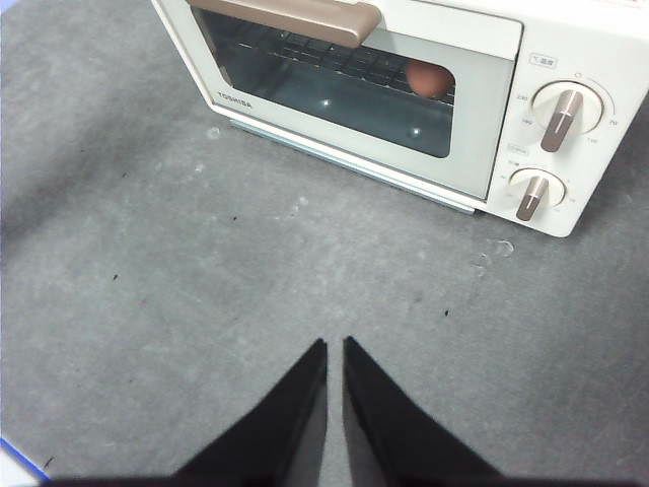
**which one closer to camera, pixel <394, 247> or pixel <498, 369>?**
Pixel <498, 369>

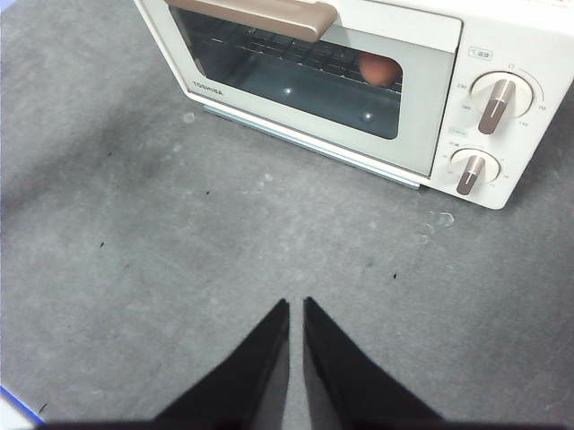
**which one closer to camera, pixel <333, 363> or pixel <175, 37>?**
Pixel <333, 363>

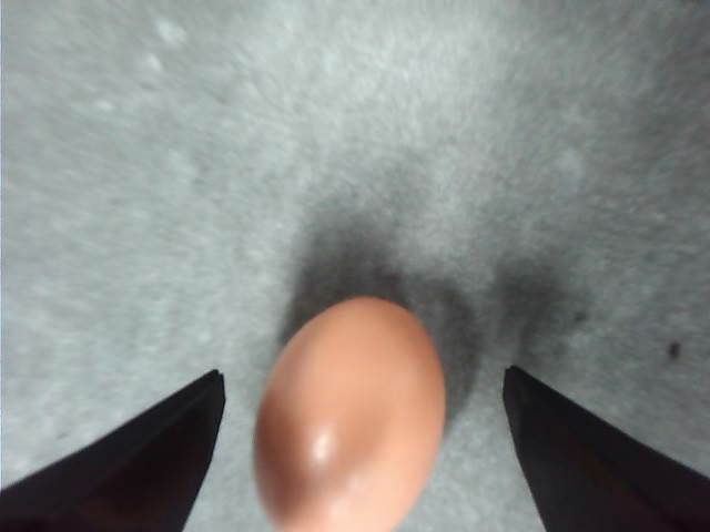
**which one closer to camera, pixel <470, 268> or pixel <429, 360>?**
Pixel <429, 360>

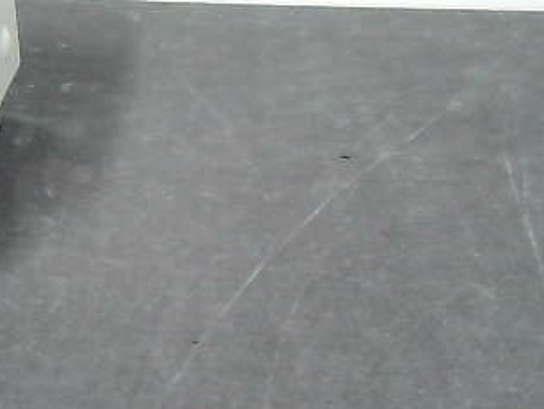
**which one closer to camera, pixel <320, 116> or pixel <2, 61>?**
Pixel <2, 61>

